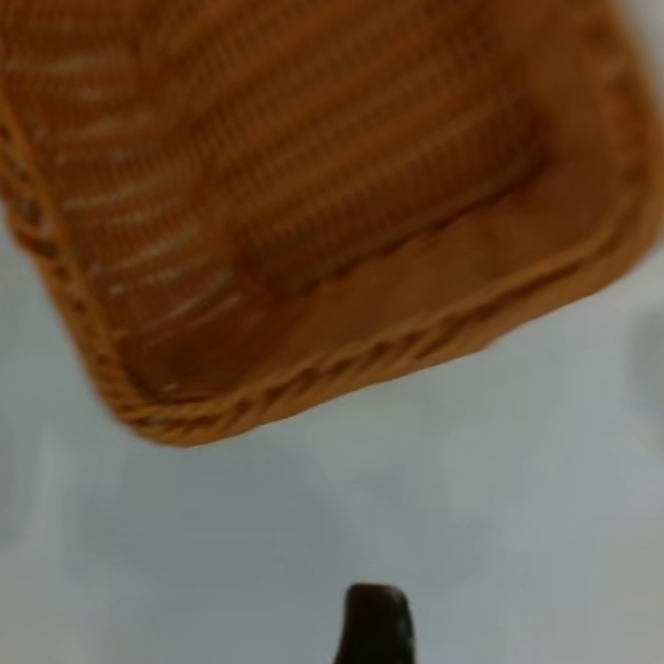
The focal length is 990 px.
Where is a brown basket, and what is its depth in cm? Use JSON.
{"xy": [288, 197], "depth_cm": 39.0}
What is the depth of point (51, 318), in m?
0.453
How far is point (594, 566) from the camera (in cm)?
37.5
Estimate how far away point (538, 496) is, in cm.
37.9
